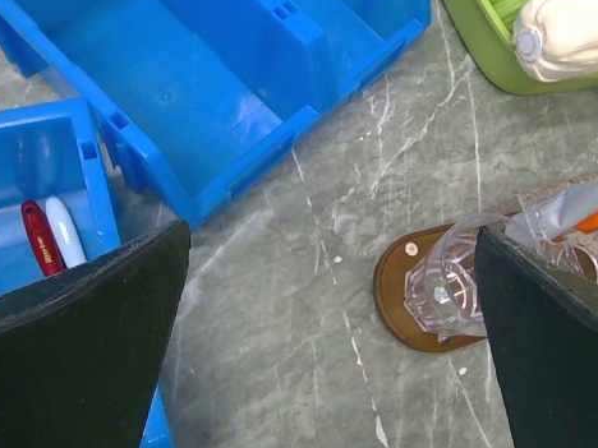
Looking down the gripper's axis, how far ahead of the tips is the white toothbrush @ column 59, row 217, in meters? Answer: About 0.124 m.
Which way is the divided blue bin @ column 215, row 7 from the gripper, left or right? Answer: Looks like left.
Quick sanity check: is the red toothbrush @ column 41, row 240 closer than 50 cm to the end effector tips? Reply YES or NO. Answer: YES.
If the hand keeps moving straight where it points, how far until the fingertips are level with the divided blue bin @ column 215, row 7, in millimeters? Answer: 289 mm more.
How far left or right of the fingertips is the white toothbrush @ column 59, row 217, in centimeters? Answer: Approximately 20.9 cm to the left.
